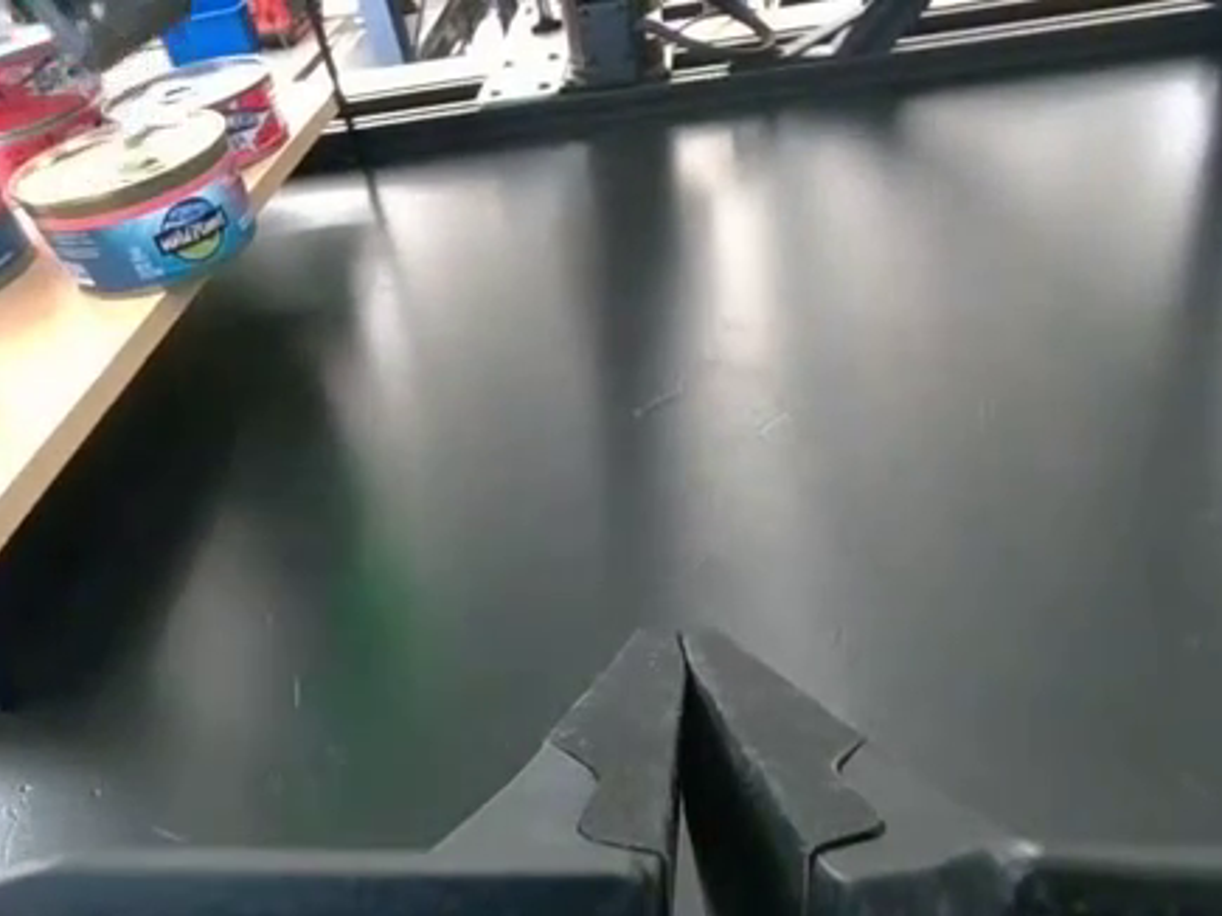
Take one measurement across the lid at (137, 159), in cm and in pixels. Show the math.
Real size ≈ 8.0 cm
Opposite edges: (11, 191), (224, 138)
Apparent size = √((224 − 11)² + (191 − 138)²) = 219 px
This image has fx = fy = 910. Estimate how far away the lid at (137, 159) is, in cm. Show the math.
Distance from the camera = focal length × real size ÷ apparent size = 910 × 8.0 ÷ 219 = 33.2 cm
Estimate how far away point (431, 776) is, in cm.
22.8
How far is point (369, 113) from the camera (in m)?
0.56
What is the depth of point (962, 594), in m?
0.24
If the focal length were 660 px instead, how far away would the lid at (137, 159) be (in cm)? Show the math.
Distance from the camera = focal length × real size ÷ apparent size = 660 × 8.0 ÷ 219 = 24.1 cm
